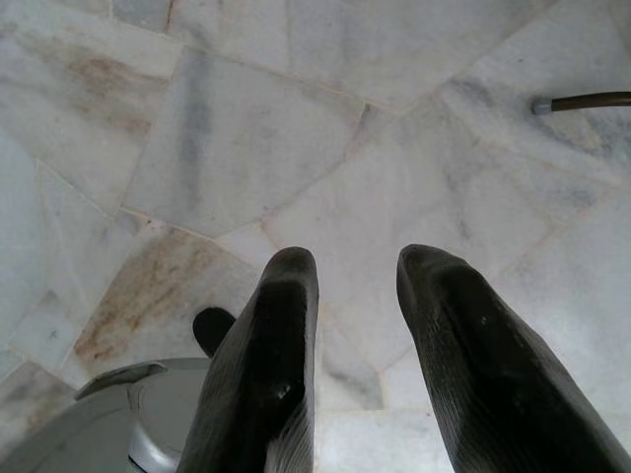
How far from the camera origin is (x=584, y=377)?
2.220ft

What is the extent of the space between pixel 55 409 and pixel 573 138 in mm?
1029

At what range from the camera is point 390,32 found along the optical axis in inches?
29.35

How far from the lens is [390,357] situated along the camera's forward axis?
676 millimetres

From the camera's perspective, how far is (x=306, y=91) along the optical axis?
73.0 cm

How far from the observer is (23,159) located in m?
0.722

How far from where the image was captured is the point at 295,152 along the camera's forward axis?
2.350ft

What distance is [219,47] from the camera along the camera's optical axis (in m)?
0.742

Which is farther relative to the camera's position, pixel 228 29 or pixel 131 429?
pixel 228 29

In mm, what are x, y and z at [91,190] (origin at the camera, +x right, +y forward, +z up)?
(-407, 713, 76)

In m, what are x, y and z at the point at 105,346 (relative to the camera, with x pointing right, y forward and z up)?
(-0.363, 0.681, -0.196)

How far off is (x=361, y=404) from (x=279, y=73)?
60.5cm

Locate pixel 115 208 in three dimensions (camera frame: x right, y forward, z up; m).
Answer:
(-0.359, 0.708, 0.043)

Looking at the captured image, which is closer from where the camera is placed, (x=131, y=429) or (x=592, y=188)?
(x=131, y=429)

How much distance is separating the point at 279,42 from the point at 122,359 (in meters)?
0.634

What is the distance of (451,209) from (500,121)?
19.0 cm

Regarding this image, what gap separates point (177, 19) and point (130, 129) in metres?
0.231

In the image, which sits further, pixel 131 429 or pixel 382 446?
pixel 382 446

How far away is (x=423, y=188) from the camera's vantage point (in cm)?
70.9

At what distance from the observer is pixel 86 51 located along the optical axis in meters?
0.747

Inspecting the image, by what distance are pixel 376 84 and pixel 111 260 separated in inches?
22.50
